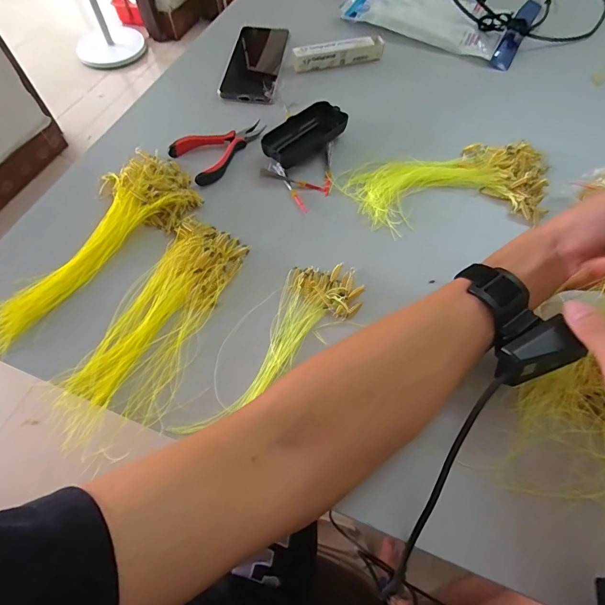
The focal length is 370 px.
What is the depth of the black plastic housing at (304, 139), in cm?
44.9
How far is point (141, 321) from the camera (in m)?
0.329
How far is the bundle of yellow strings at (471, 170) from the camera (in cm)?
41.9
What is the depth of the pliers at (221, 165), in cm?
44.7
